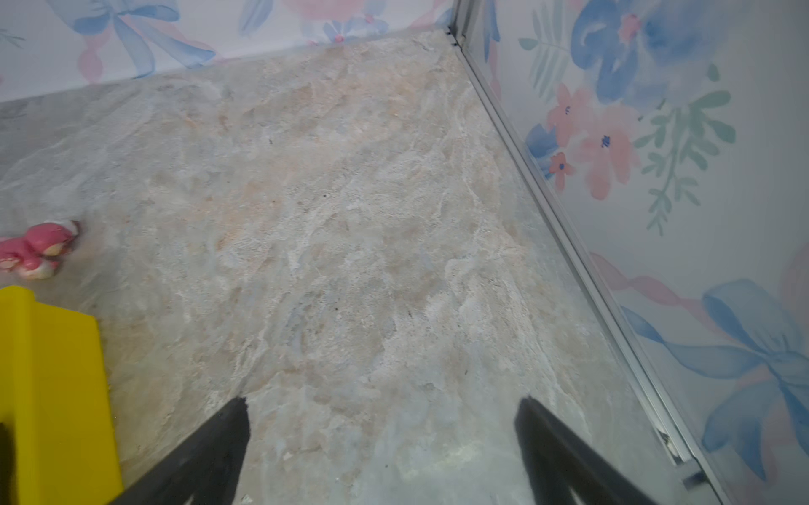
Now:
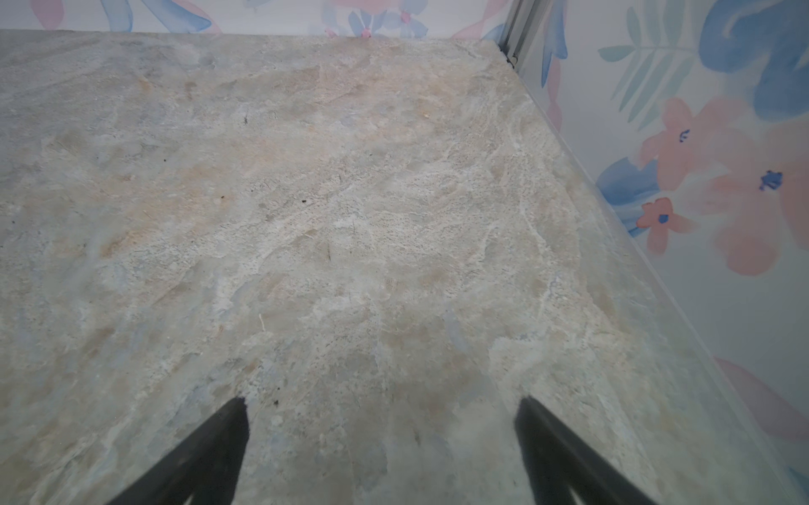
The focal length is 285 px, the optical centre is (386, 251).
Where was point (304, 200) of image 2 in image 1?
[324, 194]
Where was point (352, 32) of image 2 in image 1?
[327, 38]
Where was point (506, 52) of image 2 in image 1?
[455, 33]
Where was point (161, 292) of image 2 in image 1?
[258, 264]
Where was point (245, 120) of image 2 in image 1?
[270, 141]
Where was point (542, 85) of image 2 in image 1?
[486, 61]
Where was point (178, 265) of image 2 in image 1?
[262, 248]
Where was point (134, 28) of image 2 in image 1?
[157, 69]
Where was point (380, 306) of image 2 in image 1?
[382, 253]
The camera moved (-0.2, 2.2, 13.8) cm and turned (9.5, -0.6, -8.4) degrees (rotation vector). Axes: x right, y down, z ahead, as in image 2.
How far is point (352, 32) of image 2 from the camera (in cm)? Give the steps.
Same point in image 1: (327, 38)
Lens distortion: small, but non-square pixels can throw off triangulation
Depth by eye: about 39.1 cm
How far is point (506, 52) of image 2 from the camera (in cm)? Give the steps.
Same point in image 1: (455, 33)
Lens distortion: small, but non-square pixels can throw off triangulation
Depth by eye: about 42.4 cm
